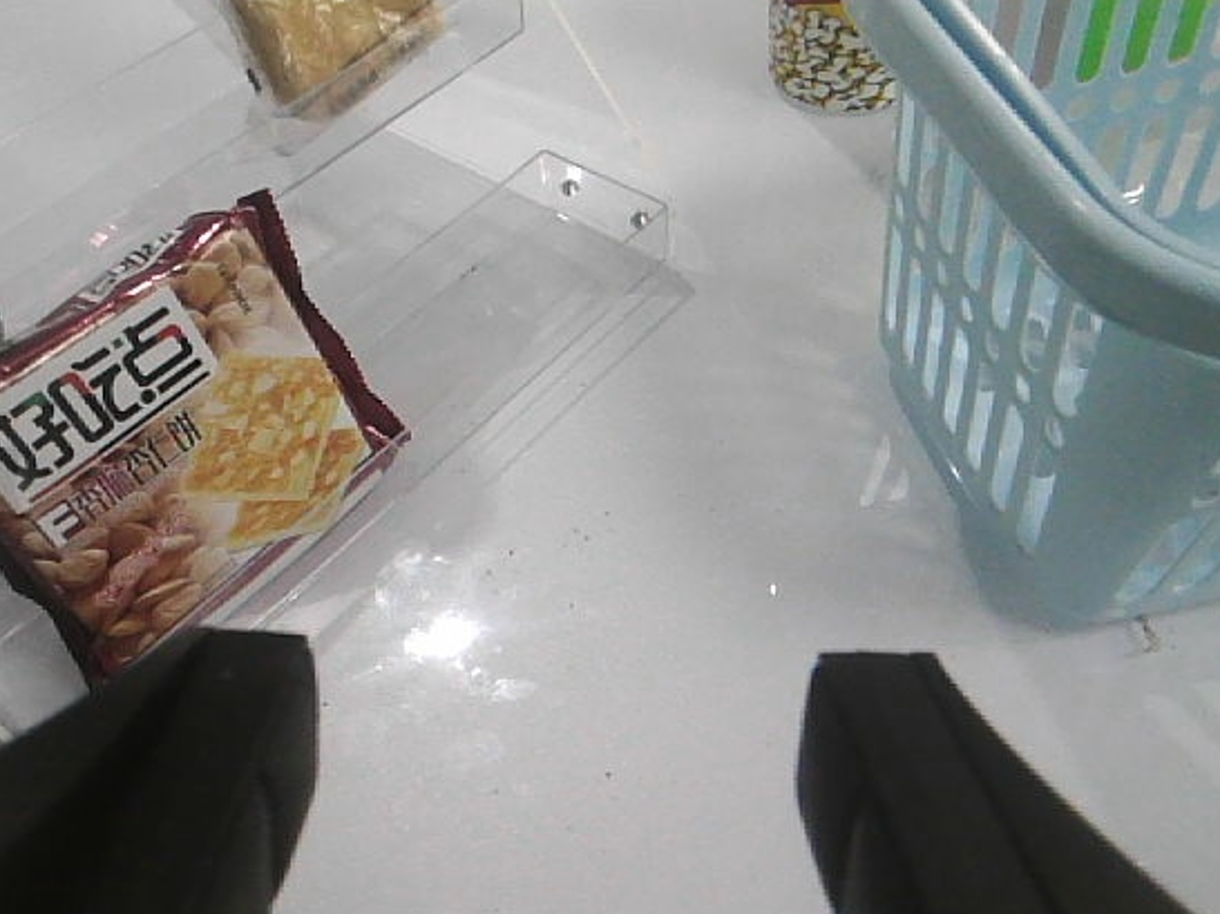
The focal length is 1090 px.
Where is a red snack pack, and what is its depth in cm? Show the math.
Position in the image: (184, 423)
Endpoints: (62, 306), (250, 584)
Span in the image = √((250 − 62)² + (584 − 306)²) = 336 px
True span ≈ 11.7 cm
Distance from the camera = focal length × true span / span in the image = 1090 × 11.7 / 336 = 38.0 cm
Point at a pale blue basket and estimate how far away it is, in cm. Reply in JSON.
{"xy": [1084, 275], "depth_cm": 25.7}
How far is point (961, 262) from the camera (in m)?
0.36
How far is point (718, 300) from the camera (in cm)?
51.3
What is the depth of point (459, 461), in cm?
46.3
